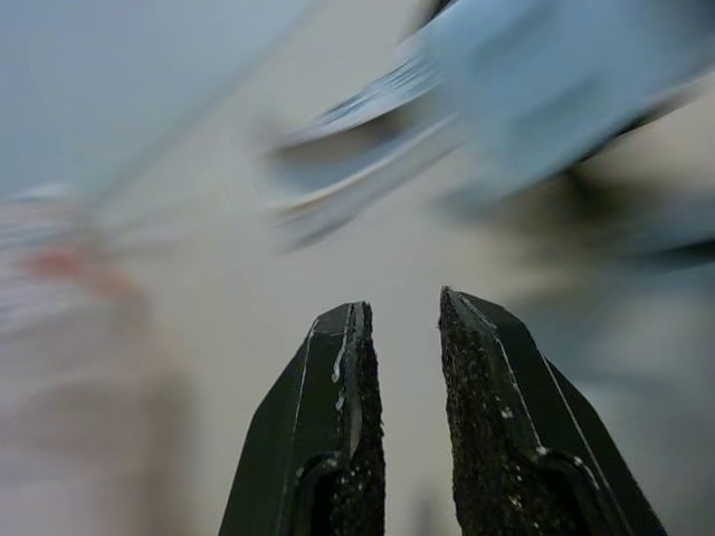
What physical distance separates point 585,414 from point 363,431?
1.25 inches

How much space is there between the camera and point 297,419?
2.57 inches

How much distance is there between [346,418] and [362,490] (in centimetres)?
1.1

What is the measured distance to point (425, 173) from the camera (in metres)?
0.261

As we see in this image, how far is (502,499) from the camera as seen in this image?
0.211ft

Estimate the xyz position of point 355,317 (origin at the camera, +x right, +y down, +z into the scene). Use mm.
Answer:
(-1, 9, 87)

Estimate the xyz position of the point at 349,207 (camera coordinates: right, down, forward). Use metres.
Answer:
(-0.006, -0.040, 0.287)

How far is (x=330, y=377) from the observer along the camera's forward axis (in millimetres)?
71

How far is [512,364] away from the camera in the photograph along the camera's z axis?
0.070m

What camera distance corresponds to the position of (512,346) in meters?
0.074

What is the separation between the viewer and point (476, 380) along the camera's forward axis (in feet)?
0.247

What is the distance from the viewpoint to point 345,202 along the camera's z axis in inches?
11.52

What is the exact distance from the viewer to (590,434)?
0.203 ft

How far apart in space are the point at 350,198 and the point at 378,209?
31 millimetres

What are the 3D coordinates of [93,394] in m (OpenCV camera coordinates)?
(-0.142, 0.066, 0.242)

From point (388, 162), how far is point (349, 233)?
58 mm
